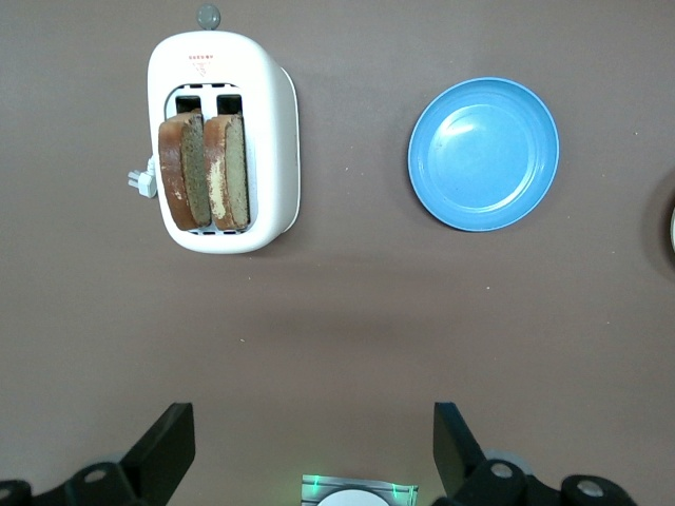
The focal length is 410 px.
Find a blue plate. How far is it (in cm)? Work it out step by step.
Position in the image: (483, 152)
Endpoints: (428, 209), (538, 99)
Size in the image = √((538 - 428)² + (209 - 99)²) = 156 px
Physical size ≈ 19.6 cm
Depth = focal length · physical size / size in the image = 410 · 19.6 / 156 = 51.5 cm
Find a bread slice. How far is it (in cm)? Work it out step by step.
Position in the image: (181, 132)
Endpoints: (178, 114), (188, 229)
Size in the image = √((188 - 178)² + (229 - 114)²) = 115 px
Physical size ≈ 10.3 cm
Depth = focal length · physical size / size in the image = 410 · 10.3 / 115 = 36.7 cm
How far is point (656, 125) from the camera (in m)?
0.544
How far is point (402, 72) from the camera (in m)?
0.538
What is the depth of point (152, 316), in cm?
62.8
